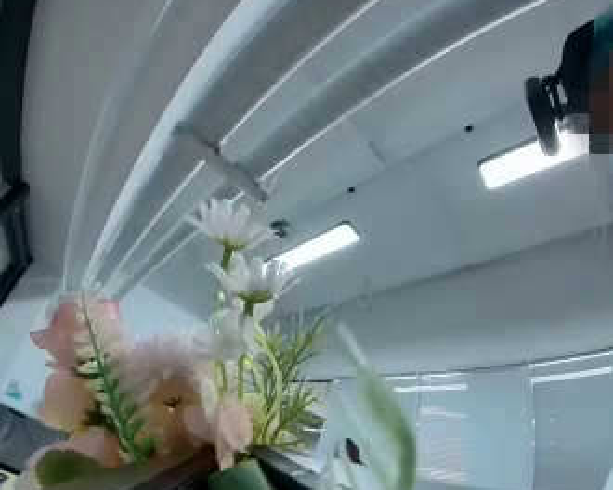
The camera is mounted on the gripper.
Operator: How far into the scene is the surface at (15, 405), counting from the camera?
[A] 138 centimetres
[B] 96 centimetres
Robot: A
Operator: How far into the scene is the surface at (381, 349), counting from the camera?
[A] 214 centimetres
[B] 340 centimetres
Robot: B
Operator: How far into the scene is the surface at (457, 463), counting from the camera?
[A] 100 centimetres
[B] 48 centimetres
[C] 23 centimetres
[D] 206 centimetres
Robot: D
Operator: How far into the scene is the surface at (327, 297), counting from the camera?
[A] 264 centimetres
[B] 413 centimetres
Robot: B
